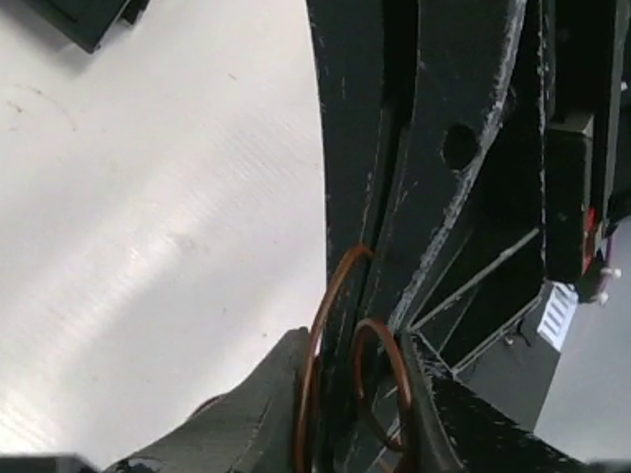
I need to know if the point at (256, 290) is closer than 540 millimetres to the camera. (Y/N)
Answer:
Y.
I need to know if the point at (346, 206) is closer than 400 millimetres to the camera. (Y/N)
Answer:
Y.
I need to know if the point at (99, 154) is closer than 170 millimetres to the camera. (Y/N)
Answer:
N.
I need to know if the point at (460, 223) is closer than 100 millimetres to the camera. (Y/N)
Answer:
N.
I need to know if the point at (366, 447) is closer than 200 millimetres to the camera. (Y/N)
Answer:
Y.
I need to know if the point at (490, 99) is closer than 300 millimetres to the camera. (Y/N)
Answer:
Y.
